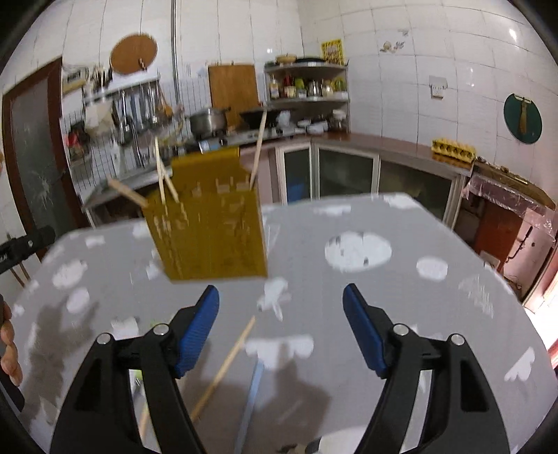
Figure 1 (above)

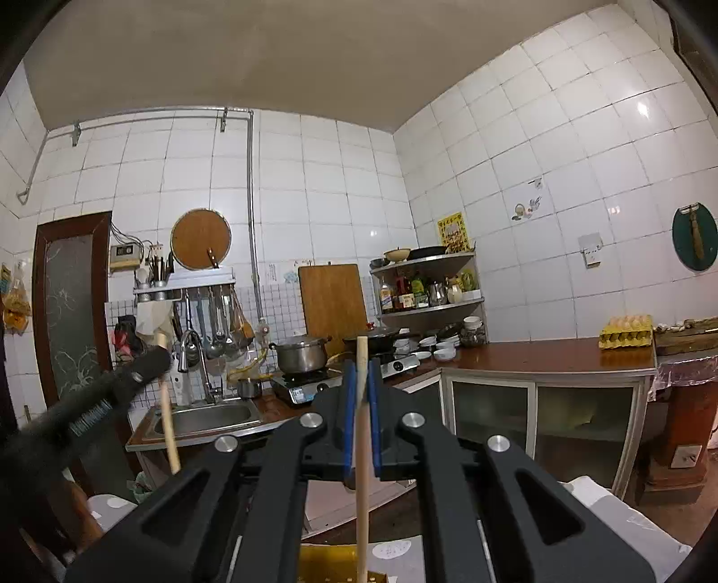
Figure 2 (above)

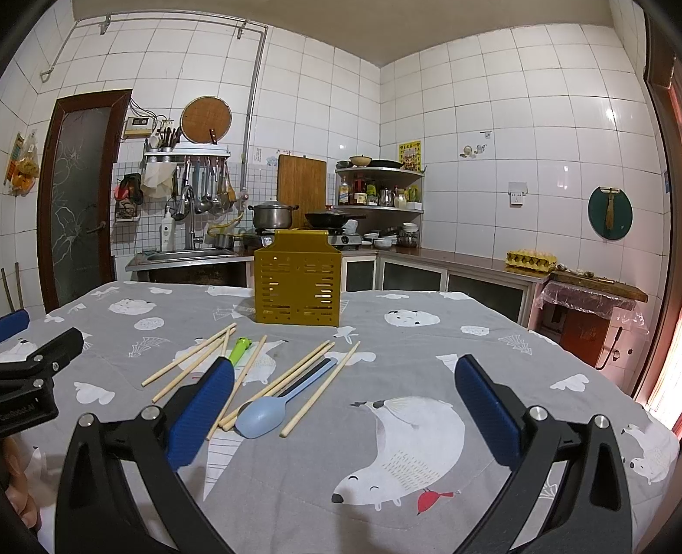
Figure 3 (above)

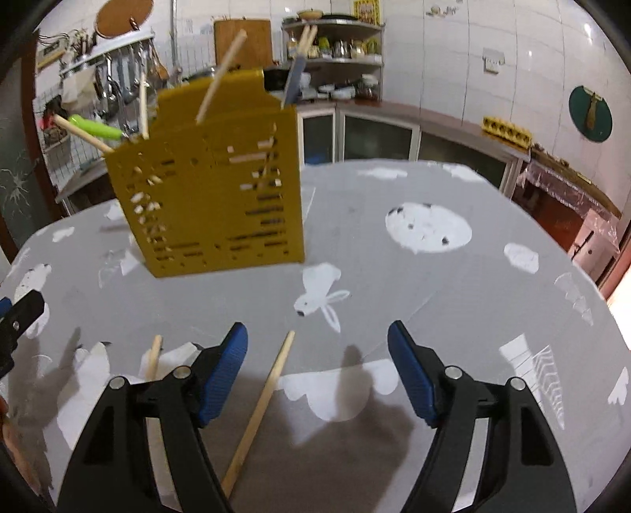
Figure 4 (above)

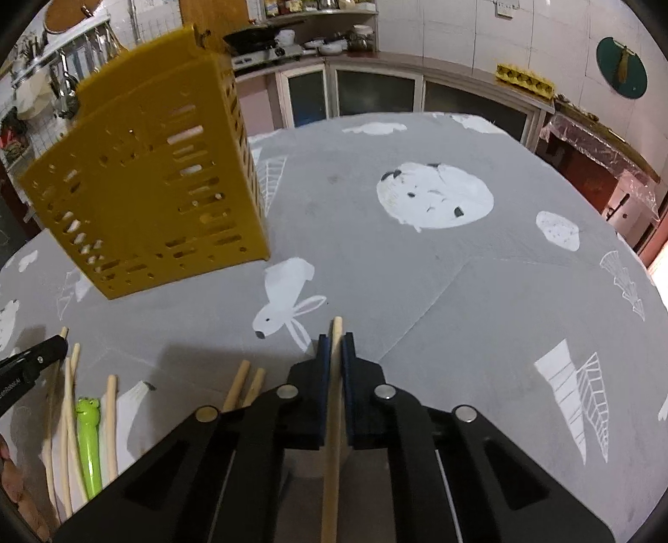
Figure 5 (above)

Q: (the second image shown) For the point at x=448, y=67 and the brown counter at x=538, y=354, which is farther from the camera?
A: The point at x=448, y=67.
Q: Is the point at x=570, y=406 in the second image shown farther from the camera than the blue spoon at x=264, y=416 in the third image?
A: Yes.
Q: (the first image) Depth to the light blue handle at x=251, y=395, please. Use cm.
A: 15.6 centimetres.
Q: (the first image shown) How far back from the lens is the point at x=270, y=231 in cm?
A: 39.0 centimetres.
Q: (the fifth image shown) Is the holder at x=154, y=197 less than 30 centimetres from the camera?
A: Yes.
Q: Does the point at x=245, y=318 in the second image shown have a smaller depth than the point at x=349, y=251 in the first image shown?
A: No.
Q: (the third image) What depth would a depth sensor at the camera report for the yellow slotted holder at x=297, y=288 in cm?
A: 45.8 centimetres.
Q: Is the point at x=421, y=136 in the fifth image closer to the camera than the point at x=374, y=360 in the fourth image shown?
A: No.
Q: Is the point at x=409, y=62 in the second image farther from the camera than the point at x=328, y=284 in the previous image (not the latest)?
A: Yes.
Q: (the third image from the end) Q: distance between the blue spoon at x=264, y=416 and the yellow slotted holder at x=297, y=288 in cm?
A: 26.8 centimetres.
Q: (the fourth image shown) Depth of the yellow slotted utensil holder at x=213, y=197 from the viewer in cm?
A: 16.3 centimetres.
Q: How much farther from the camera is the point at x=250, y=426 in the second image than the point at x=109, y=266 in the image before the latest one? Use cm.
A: 68.3 centimetres.
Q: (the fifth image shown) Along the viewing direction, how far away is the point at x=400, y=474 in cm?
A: 4.4 centimetres.
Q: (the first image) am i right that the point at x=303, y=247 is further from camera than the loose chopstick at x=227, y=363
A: Yes.
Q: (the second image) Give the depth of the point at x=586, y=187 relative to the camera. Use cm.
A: 106.1 centimetres.
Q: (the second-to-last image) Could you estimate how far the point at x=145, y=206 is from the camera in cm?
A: 15.5 centimetres.
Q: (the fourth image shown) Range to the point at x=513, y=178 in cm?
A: 74.1 centimetres.
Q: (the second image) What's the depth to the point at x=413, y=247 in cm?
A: 225.4 centimetres.
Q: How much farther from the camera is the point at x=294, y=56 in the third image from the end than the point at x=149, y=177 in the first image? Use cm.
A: 78.1 centimetres.
